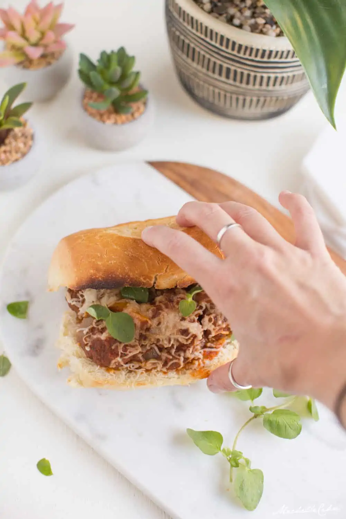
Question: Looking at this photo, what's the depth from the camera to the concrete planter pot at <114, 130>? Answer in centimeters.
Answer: 61.8cm

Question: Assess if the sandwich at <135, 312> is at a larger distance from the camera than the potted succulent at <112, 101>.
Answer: No

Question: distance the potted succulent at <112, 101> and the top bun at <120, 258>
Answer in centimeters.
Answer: 16.5cm

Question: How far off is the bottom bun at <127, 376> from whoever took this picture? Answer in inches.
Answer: 20.9in

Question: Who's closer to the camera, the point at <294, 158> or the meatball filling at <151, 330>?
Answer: The meatball filling at <151, 330>

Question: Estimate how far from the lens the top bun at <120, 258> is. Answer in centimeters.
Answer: 51.6cm

